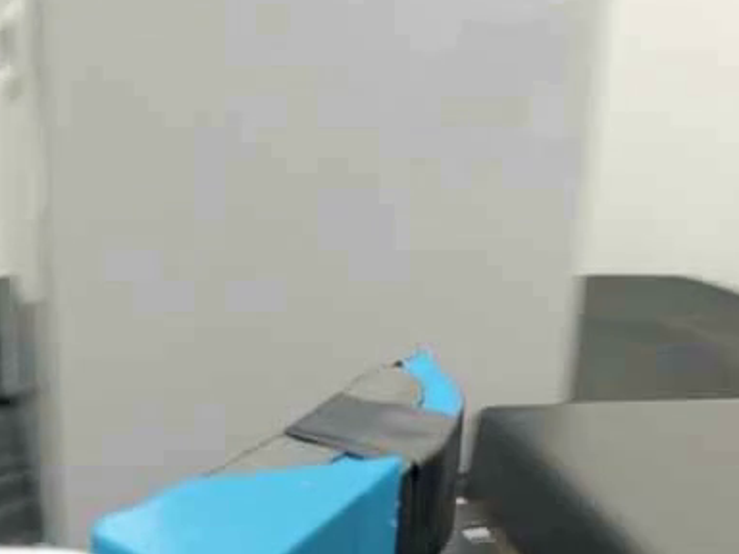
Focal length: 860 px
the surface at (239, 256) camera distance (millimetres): 371
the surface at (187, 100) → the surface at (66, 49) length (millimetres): 50
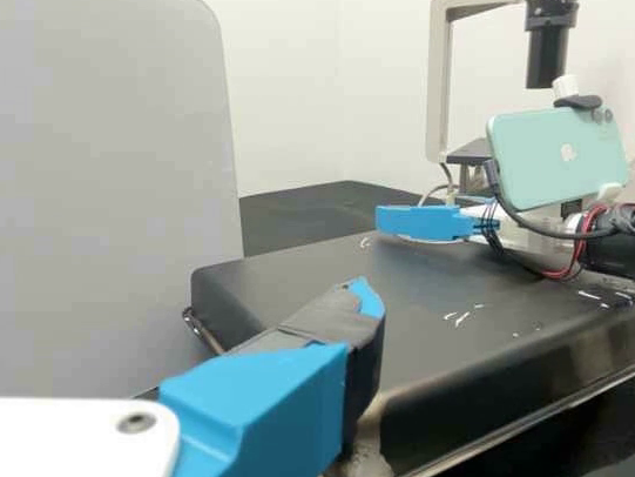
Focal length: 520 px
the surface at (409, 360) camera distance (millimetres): 333
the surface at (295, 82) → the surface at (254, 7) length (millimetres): 212
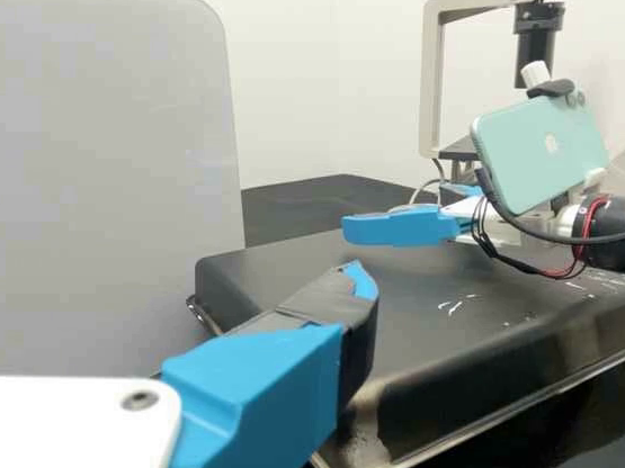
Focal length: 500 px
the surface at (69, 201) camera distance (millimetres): 431
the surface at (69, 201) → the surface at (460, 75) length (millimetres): 1006
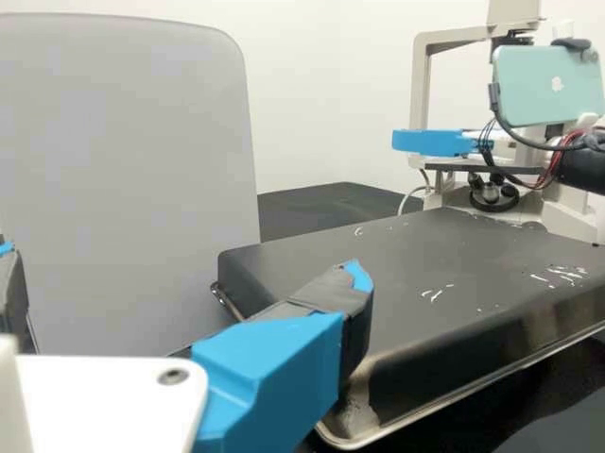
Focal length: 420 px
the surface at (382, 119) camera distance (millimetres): 1361
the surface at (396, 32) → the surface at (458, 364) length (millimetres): 1165
